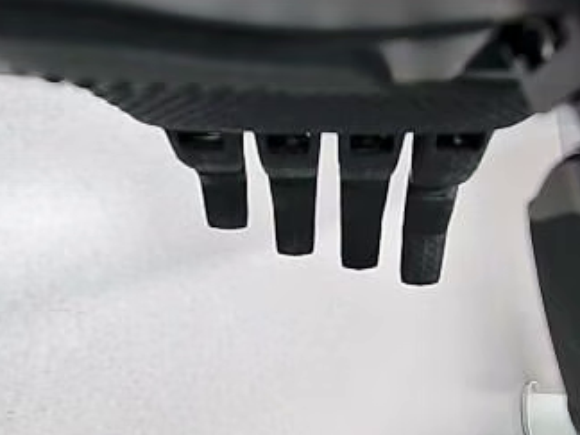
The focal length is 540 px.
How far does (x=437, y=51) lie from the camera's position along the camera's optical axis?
0.060 metres

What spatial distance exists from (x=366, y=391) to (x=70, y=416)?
2.197 feet

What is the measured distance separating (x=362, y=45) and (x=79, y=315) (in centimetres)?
64.1

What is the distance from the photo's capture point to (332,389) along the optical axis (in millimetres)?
1007

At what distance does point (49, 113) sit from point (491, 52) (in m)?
0.678

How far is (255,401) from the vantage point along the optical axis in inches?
32.93

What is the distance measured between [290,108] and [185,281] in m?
0.721

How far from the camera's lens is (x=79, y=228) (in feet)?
2.173

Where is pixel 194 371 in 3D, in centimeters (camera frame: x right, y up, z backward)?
(-13.4, -21.7, -75.2)

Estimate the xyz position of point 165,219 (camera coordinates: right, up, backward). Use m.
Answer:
(-0.169, -0.005, -0.768)

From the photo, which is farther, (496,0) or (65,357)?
(65,357)

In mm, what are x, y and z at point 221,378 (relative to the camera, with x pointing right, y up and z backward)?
(-101, -239, -788)

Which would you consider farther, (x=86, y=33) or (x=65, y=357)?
(x=65, y=357)

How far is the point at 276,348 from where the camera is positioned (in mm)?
903

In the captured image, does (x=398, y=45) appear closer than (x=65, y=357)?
Yes

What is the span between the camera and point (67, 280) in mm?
634

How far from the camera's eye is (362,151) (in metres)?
0.113

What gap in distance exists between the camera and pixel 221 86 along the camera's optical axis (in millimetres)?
71

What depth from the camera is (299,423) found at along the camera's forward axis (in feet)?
2.988

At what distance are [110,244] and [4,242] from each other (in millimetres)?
126

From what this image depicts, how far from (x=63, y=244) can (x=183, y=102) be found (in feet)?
2.020
